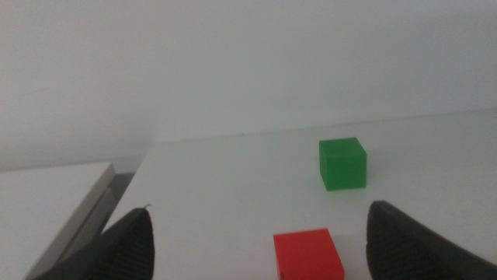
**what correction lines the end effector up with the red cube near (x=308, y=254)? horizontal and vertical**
right 4.8 cm / down 12.8 cm

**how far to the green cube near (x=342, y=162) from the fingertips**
35.1 cm

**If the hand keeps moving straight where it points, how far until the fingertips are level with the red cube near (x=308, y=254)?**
14.7 cm

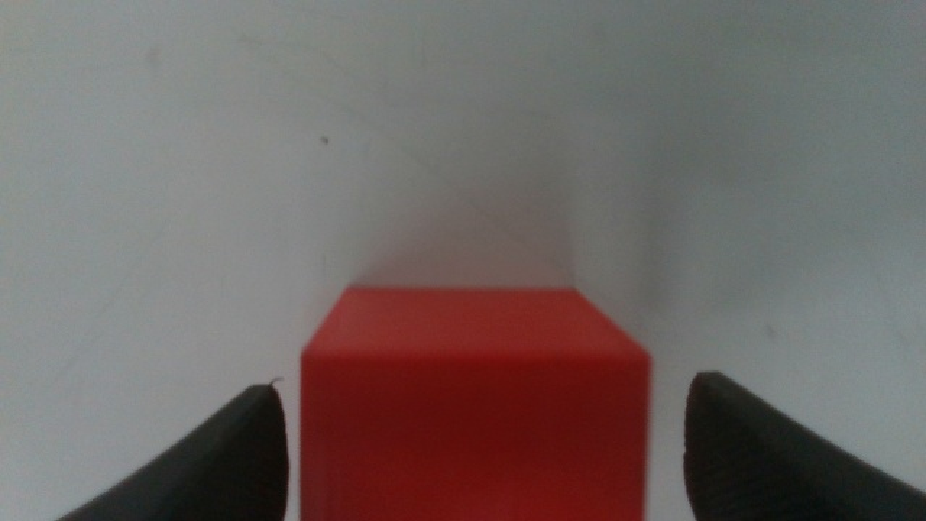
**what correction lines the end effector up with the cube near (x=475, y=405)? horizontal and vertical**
left 0.2 cm / up 1.3 cm

